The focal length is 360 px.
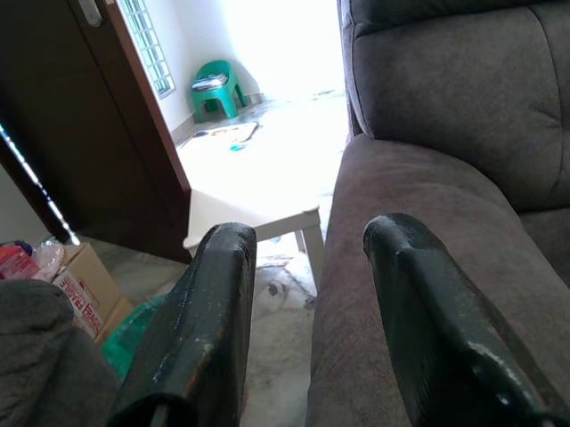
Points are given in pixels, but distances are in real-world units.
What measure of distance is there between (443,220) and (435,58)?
302 mm

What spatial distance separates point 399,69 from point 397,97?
0.141 feet

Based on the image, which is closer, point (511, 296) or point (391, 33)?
point (511, 296)

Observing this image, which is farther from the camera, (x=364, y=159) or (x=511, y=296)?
(x=364, y=159)

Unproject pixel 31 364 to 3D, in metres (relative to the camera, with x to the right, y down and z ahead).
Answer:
(-0.302, 0.182, 0.424)

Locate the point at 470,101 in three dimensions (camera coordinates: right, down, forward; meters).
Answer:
(0.286, -0.170, 0.562)

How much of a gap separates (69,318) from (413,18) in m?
0.687

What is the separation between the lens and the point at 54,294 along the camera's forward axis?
491 mm

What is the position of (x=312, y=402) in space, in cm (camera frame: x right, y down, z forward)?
(2.0, 15.2, 28.4)

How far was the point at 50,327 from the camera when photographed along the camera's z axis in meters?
0.458

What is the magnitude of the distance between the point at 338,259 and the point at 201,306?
35.1 cm

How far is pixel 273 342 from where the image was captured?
982 millimetres

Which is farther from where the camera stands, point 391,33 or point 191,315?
point 391,33

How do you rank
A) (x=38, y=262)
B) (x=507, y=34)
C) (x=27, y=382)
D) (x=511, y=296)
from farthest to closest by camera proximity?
1. (x=38, y=262)
2. (x=507, y=34)
3. (x=27, y=382)
4. (x=511, y=296)

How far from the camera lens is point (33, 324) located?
442mm

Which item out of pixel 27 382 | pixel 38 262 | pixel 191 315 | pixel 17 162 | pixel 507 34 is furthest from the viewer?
pixel 17 162

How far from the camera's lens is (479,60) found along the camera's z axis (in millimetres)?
555

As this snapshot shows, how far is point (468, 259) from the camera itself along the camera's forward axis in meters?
0.348

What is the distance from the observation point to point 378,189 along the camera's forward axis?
0.503m

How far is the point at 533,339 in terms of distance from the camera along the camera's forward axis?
274mm

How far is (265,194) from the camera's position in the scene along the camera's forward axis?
38.66 inches

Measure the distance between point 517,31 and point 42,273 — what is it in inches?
38.01
